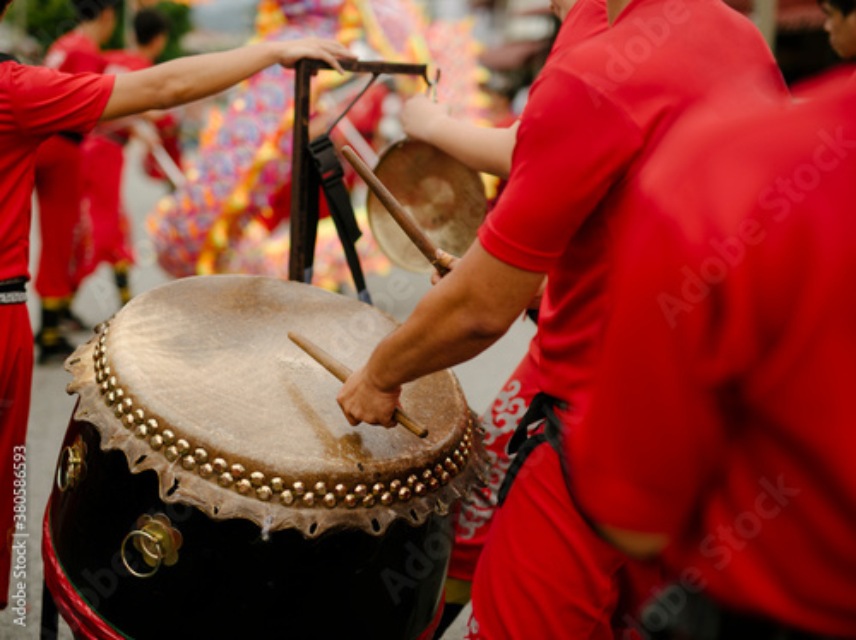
Question: Range to the brass gong?
Answer: 8.8ft

Question: Give the range difference of the metal gong stand at (326, 173) relative to the drum head at (269, 406).
Answer: 1.7ft

Question: Give me the range from the camera to the spot at (531, 223).
Answer: 5.7ft

